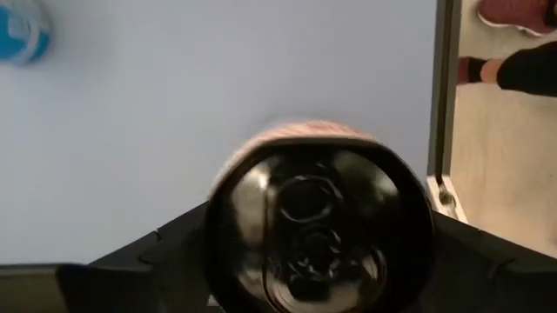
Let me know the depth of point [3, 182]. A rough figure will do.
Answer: I'd say 21 cm.
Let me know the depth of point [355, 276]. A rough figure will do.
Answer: I'd say 7 cm.
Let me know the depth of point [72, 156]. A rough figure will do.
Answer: I'd say 21 cm.
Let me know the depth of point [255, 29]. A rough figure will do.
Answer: I'd say 20 cm.
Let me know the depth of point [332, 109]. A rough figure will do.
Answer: I'd say 21 cm.
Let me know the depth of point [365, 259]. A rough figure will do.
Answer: I'd say 7 cm.
